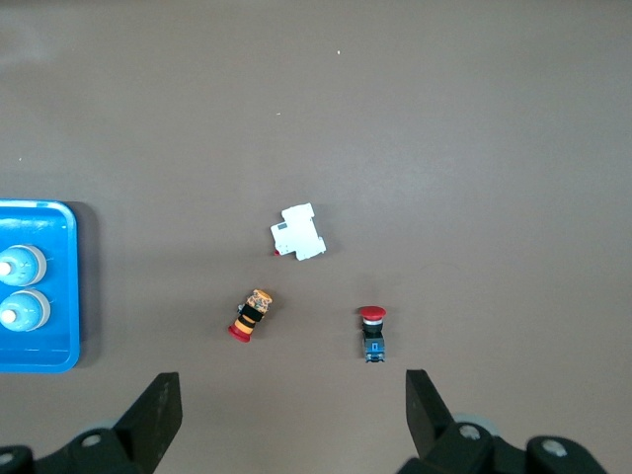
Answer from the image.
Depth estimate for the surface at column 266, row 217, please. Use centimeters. 59 cm
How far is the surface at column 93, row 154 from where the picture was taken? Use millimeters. 583 mm
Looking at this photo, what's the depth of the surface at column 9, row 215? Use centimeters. 59 cm
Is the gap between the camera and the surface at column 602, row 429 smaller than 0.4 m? no
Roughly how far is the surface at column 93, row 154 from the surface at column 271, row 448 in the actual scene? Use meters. 0.54 m
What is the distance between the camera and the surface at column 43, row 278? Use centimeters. 60 cm
